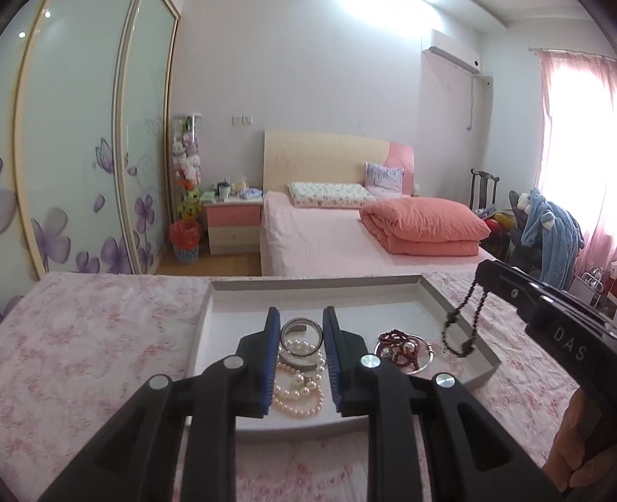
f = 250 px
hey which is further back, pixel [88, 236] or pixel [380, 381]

pixel [88, 236]

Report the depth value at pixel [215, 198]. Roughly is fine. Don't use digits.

one hundred eighty-eight centimetres

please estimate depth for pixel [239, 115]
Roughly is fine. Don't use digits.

one hundred eighty-eight centimetres

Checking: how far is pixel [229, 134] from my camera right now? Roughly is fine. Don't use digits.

one hundred ninety-four centimetres

